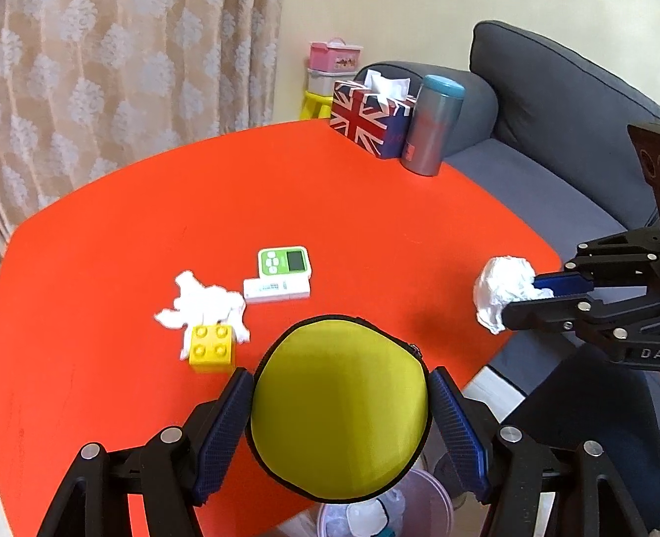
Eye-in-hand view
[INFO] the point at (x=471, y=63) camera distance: 76.9 centimetres.
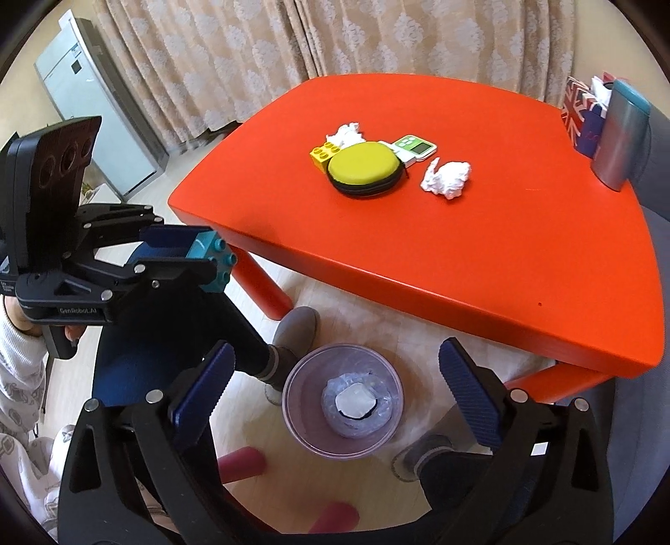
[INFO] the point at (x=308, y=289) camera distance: 77.4 centimetres.
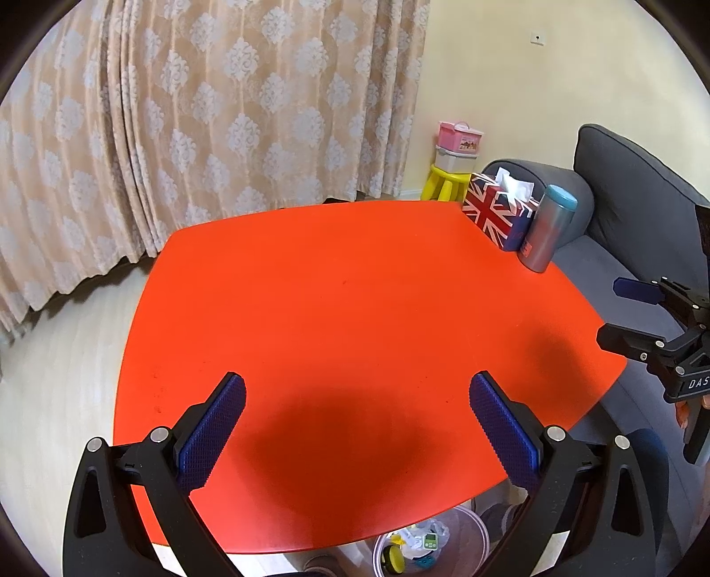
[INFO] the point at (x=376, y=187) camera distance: 133.7 centimetres.
